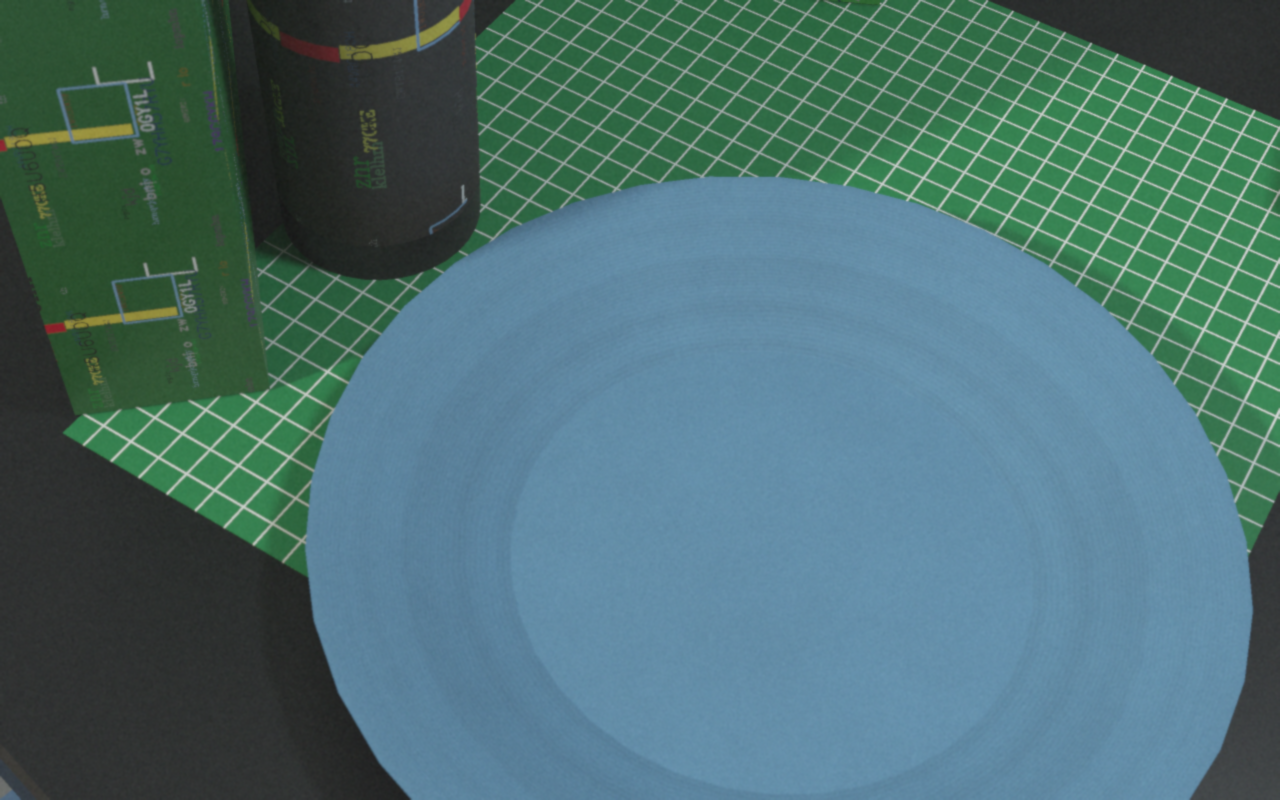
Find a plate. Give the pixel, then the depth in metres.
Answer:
(773, 518), 0.473 metres

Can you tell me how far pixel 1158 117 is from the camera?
584mm

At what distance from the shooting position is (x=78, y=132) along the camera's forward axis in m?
0.409

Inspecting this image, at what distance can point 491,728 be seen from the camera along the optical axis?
0.422 meters

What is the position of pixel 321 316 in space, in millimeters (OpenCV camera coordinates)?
(-93, -24, 514)

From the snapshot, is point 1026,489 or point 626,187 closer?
point 1026,489

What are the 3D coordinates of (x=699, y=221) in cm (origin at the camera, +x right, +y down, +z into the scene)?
(1.8, -5.3, 51.8)

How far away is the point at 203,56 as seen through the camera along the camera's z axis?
0.399 m

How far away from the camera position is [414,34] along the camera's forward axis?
1.494 feet

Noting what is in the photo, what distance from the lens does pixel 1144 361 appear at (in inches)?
19.18

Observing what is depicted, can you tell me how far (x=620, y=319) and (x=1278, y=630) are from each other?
0.650ft

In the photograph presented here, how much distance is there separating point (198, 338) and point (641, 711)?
0.512ft

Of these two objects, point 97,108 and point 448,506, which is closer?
point 97,108

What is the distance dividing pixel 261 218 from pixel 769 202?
0.508ft

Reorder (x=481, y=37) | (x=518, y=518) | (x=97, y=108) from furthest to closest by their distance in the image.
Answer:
(x=481, y=37) > (x=518, y=518) > (x=97, y=108)

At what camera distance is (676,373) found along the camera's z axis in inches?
19.77

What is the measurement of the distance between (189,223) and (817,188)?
186 millimetres

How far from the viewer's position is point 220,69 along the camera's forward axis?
1.523 feet
